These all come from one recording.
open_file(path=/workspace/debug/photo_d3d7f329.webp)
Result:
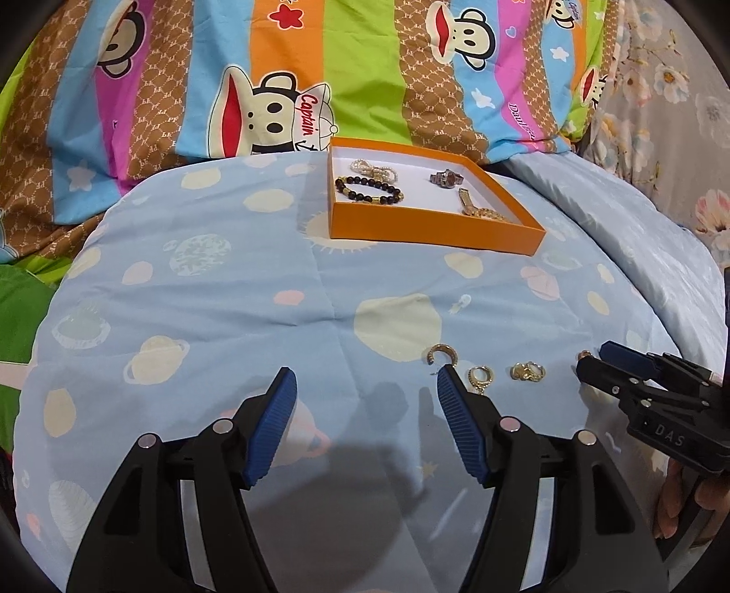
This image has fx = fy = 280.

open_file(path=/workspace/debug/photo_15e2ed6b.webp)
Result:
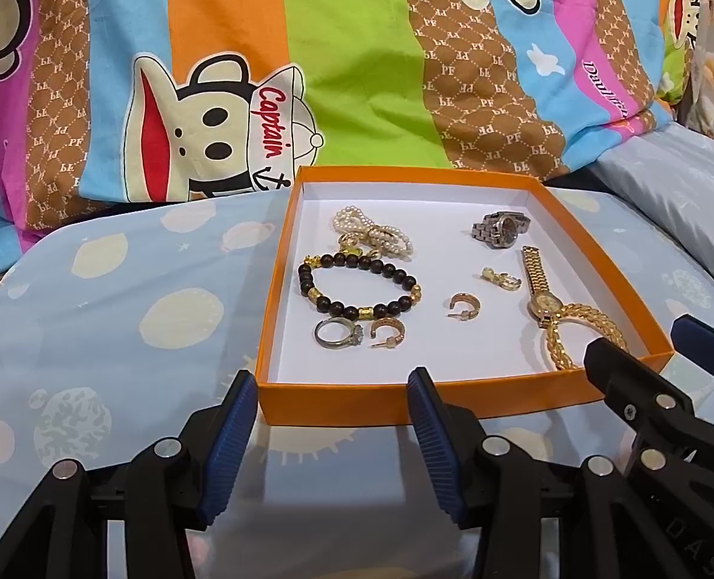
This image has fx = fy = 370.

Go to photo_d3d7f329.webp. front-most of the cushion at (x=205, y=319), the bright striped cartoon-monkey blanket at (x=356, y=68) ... the cushion
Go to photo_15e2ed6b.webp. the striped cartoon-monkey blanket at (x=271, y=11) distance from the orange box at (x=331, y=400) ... 401mm
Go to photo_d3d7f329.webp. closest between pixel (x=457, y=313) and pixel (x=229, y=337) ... pixel (x=229, y=337)
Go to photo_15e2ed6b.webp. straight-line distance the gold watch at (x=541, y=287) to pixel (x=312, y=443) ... 170mm
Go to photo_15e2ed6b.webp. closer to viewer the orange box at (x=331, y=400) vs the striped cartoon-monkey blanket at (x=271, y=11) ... the orange box
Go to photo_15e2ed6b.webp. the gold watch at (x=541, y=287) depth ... 220mm
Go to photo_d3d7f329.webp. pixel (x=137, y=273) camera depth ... 164mm
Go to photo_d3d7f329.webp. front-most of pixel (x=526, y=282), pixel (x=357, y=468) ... pixel (x=357, y=468)
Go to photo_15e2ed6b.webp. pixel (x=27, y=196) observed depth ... 305mm
